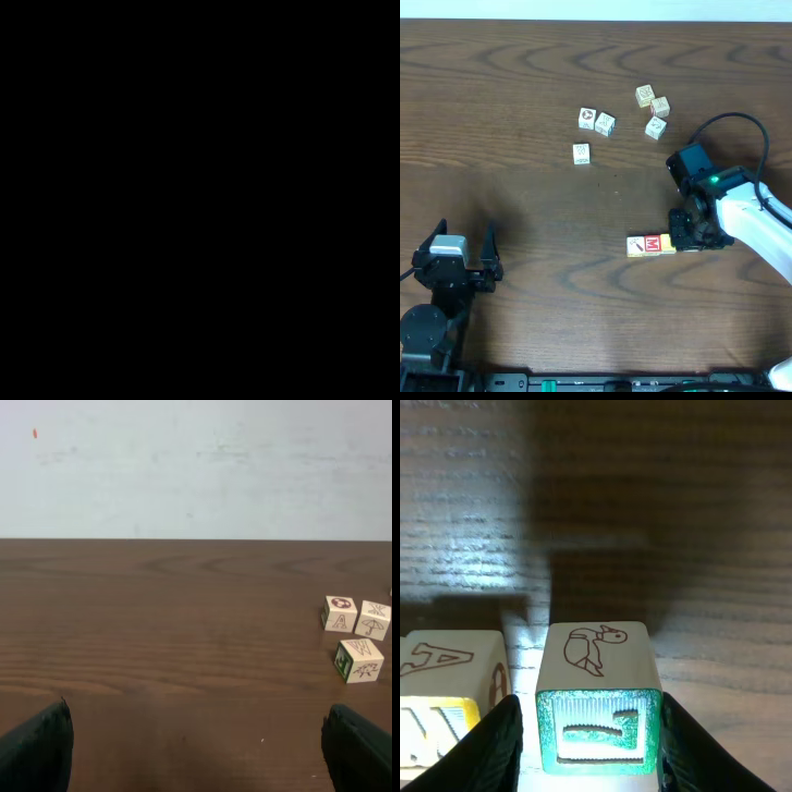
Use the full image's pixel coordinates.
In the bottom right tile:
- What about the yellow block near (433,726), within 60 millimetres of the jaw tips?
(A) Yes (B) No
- A
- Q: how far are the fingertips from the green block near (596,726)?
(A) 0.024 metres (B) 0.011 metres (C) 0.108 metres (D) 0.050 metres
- B
